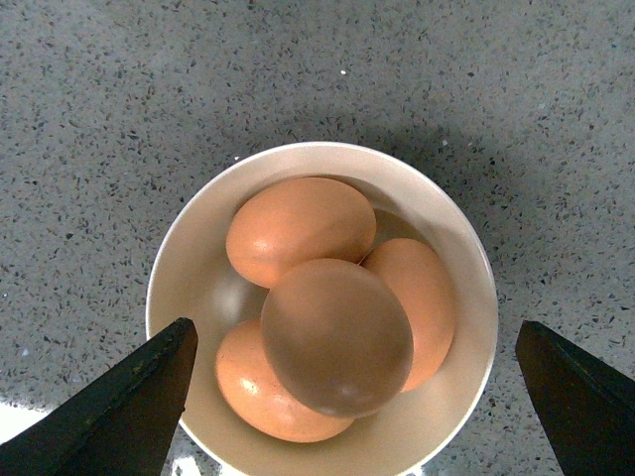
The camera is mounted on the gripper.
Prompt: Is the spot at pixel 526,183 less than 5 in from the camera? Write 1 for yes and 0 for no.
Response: 0

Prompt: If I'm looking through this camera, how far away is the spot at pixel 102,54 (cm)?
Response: 19.0 cm

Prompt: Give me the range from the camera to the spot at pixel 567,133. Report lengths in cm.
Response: 18.1 cm

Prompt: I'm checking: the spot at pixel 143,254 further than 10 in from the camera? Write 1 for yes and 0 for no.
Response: 0

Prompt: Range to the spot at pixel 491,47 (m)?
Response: 0.185 m

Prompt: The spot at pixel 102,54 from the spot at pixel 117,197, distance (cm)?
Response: 7.2 cm

